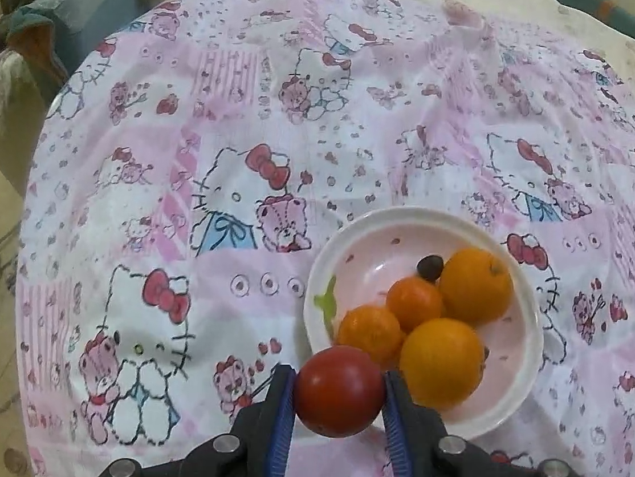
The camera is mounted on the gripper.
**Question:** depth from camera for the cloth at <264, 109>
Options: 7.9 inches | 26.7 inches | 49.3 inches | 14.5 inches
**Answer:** 14.5 inches

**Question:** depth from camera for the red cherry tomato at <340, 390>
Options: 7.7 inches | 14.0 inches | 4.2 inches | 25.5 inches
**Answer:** 4.2 inches

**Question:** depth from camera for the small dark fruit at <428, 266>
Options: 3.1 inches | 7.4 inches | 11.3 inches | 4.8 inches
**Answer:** 11.3 inches

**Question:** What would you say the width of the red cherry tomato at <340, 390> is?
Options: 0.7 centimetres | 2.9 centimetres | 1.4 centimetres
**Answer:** 2.9 centimetres

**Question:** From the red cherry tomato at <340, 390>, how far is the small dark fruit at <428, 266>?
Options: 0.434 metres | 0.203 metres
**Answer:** 0.203 metres

